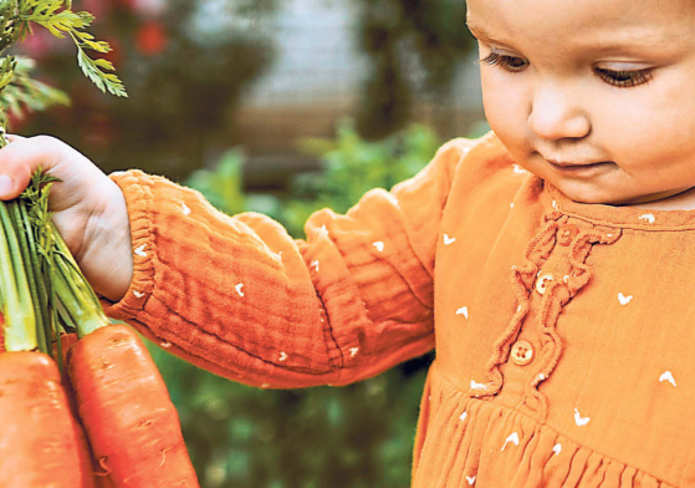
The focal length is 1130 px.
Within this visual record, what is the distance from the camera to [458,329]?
53.3 inches

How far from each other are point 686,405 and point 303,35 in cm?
867

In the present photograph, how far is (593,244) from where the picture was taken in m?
1.27

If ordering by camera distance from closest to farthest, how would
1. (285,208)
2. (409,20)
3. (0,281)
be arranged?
(0,281), (285,208), (409,20)

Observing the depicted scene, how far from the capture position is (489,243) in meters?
1.37

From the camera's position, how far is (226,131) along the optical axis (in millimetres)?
7813

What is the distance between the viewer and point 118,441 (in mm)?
1222

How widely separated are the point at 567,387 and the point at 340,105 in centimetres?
859

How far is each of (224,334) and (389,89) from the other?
280 inches

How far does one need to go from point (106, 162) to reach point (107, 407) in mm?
5166

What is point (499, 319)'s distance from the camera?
1310 mm

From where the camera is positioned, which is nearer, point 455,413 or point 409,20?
point 455,413

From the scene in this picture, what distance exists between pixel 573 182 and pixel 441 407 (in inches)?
12.9

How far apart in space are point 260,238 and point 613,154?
0.46m

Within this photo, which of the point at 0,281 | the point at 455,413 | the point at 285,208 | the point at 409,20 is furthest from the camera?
the point at 409,20

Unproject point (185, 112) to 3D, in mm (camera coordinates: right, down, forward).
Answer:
(-1042, -847, 7229)

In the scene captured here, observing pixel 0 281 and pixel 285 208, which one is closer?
pixel 0 281

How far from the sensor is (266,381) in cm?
141

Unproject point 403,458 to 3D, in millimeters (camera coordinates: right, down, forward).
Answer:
(115, 440, 2355)

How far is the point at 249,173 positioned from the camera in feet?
27.3

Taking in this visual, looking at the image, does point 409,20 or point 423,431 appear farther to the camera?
point 409,20

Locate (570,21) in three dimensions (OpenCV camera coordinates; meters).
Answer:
(0.21, -0.21, 1.05)

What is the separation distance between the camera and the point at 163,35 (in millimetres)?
6689
